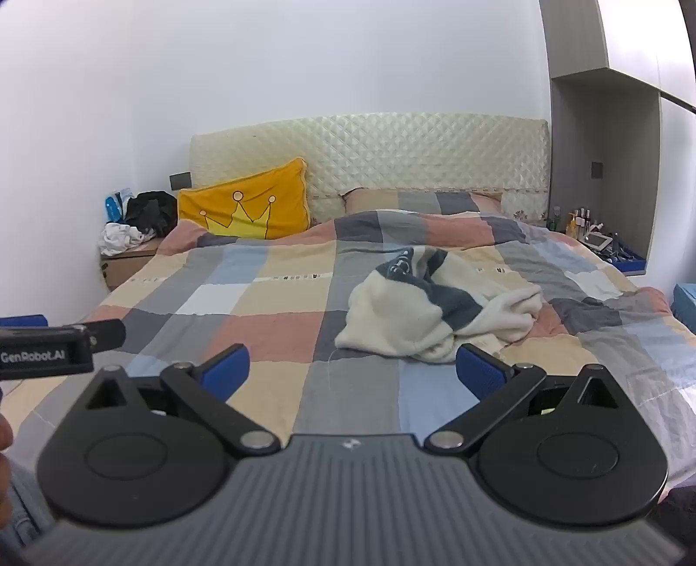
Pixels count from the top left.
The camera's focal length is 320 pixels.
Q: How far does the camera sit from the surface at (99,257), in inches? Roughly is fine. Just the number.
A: 52
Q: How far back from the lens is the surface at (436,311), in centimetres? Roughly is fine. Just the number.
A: 52
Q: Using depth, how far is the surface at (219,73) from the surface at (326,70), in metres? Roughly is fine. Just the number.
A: 0.58
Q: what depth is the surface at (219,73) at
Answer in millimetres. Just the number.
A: 1364
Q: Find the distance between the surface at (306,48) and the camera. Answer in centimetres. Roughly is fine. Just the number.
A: 130
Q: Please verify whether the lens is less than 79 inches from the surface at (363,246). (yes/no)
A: Yes
